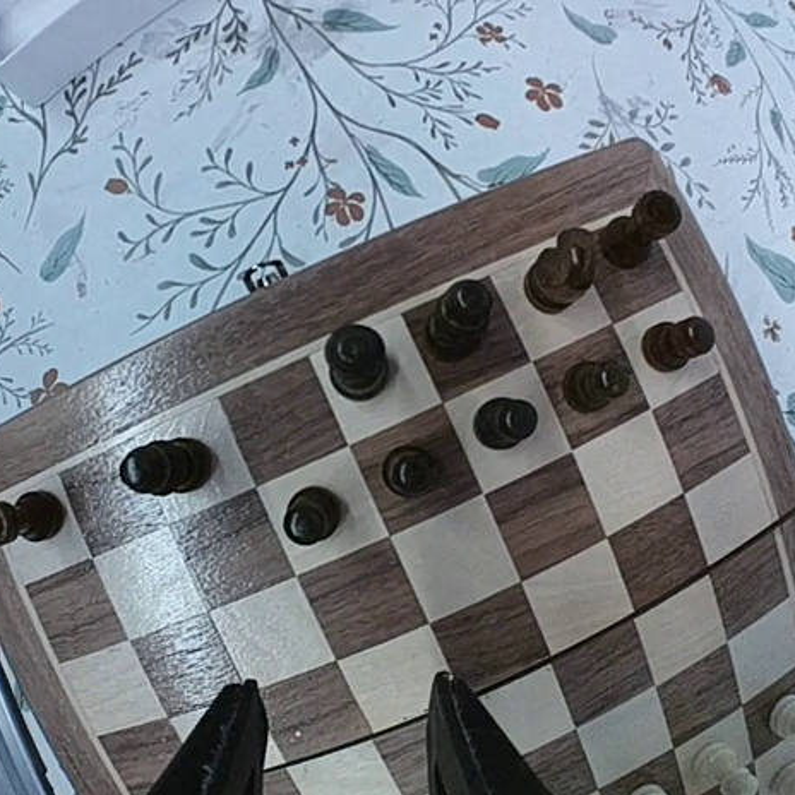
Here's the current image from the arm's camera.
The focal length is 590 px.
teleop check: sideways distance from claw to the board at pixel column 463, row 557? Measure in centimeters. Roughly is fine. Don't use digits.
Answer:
Right by four centimetres.
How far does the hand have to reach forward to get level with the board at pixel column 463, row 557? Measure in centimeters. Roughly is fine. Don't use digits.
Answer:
Seven centimetres.
